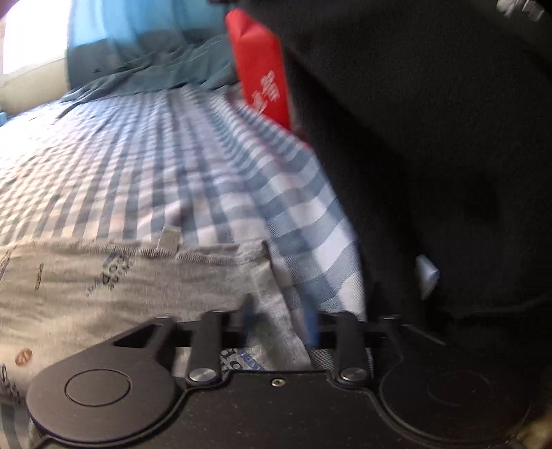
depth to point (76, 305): 13.3 centimeters
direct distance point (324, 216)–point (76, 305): 22.1 centimeters
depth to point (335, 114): 17.3 centimeters
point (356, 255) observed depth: 19.2 centimeters
